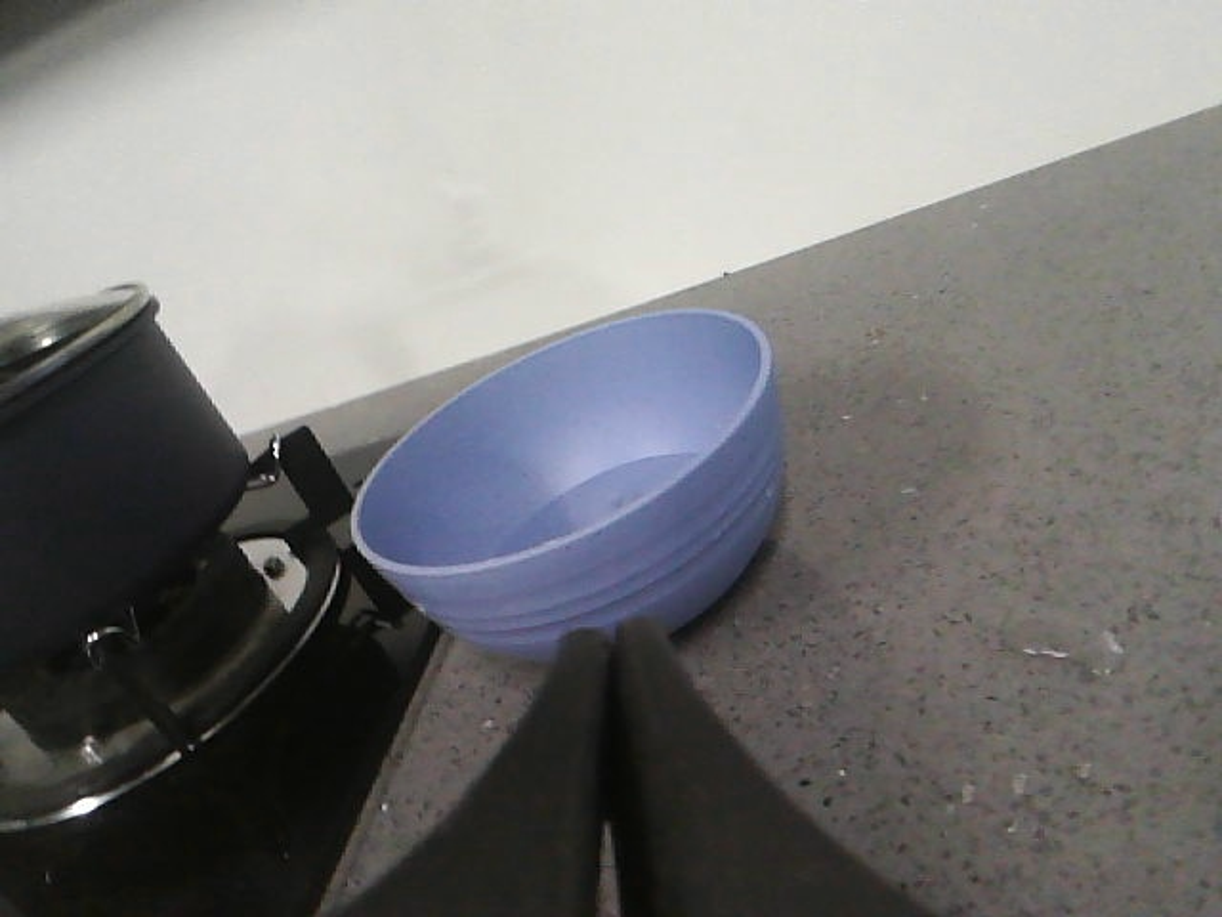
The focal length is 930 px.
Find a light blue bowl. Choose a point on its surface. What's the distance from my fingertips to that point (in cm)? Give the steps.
Where the fingertips would meet: at (623, 692), depth: about 11.7 cm
Light blue bowl: at (592, 482), depth: about 38.3 cm
Forward = object depth - fingertip depth = 38.3 - 11.7 = 26.6 cm
Right of the fingertips: about -1.1 cm
Down from the fingertips: about -1.4 cm
Total distance = sqrt(forward^2 + right^2 + down^2) = sqrt(26.6^2 + (-1.1)^2 + (-1.4)^2) = 26.7 cm
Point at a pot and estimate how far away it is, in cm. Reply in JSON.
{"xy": [125, 467], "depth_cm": 34.1}
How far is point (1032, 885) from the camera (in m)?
0.200
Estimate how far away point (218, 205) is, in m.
0.601
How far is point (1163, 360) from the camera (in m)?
0.333
